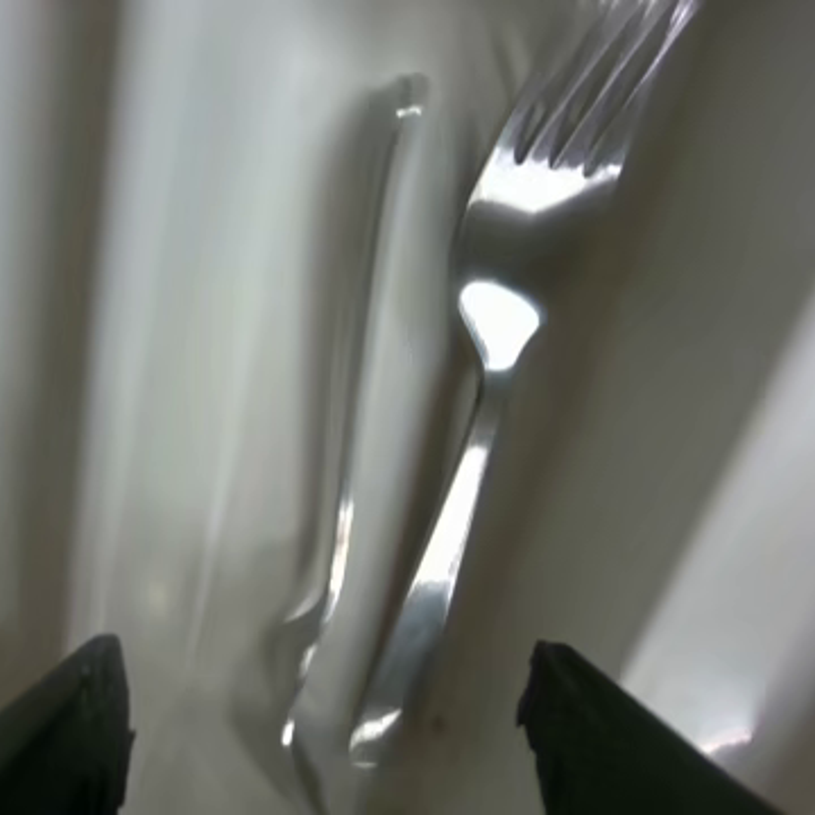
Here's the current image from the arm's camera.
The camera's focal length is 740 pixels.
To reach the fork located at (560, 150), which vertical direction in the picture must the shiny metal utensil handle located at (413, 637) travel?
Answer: Up.
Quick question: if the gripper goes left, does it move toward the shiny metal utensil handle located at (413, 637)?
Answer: No.
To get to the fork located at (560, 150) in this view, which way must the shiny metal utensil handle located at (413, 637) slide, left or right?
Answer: Right.
